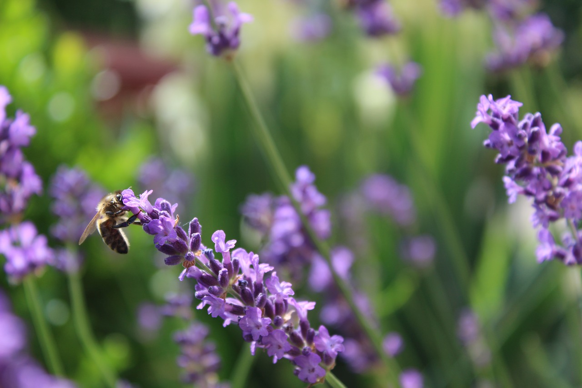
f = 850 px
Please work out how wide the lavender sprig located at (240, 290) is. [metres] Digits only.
0.014
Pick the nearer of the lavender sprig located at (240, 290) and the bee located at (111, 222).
lavender sprig
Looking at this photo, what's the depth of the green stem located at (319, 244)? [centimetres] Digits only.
21.2
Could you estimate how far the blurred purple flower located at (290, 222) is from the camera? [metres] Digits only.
0.227
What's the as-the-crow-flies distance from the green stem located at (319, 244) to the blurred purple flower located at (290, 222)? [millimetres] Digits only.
18
